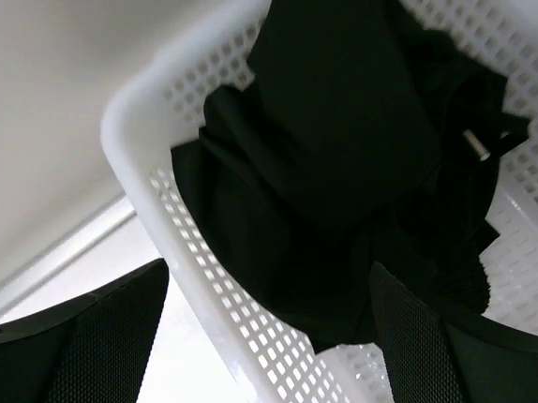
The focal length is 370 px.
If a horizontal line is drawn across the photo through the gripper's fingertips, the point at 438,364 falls below it.
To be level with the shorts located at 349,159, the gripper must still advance 7 centimeters.
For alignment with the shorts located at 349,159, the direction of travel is right.
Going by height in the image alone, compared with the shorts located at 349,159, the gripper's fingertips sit lower.
